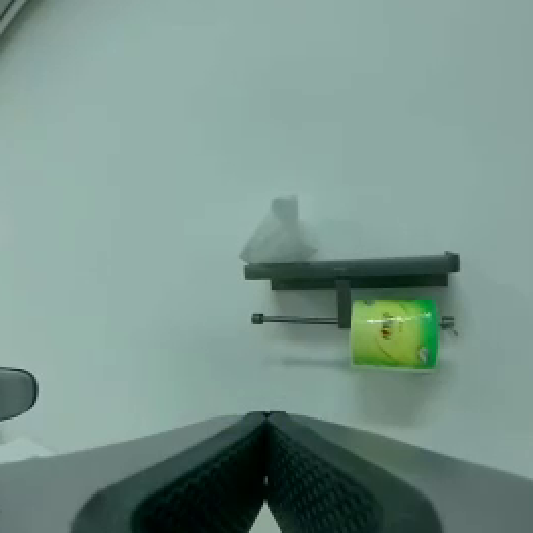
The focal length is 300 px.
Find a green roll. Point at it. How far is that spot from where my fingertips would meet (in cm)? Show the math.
Where the fingertips would meet: pixel (250, 397), depth ≈ 10.7 cm
Green roll: pixel (392, 335), depth ≈ 34.6 cm
Forward = object depth - fingertip depth = 34.6 - 10.7 = 23.9 cm
Right of the fingertips ≈ 15.4 cm
Down from the fingertips ≈ 4.5 cm
Total distance = √(forward² + right² + down²) = √(23.9² + 15.4² + 4.5²) = 28.8 cm
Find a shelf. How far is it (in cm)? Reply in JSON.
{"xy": [351, 270], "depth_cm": 38.3}
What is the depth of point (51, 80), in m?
0.90
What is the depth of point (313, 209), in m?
0.50
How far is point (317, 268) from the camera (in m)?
0.40
